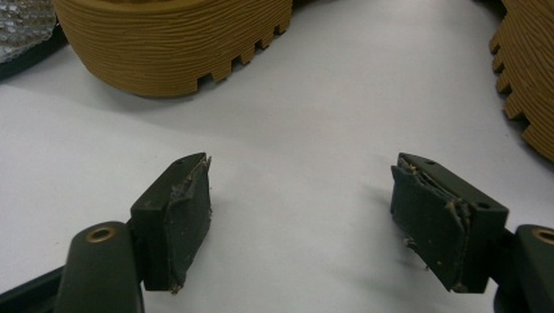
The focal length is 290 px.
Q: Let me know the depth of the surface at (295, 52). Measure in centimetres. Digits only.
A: 15.7
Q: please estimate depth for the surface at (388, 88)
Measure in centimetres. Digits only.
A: 14.1
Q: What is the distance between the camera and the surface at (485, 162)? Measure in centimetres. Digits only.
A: 11.7
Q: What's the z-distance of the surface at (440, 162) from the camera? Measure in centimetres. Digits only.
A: 11.7
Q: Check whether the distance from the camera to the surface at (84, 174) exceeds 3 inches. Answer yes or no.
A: Yes.
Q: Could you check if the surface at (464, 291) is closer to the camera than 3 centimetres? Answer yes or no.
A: No.
